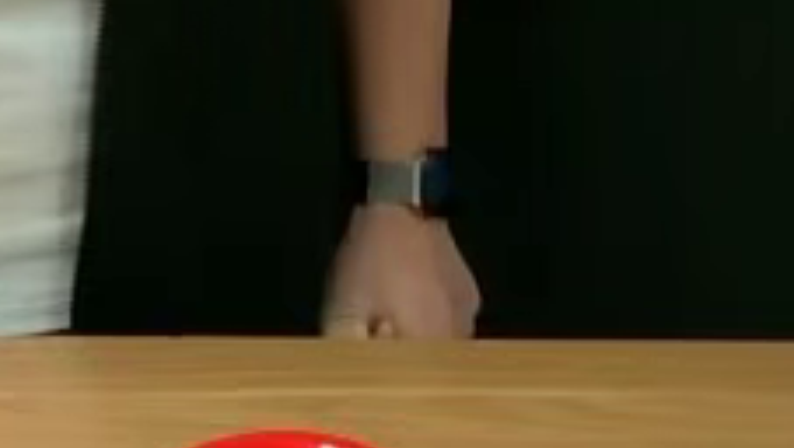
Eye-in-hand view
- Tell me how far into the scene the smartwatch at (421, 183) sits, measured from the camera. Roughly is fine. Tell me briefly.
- The smartwatch at (421, 183) sits 696 millimeters from the camera.
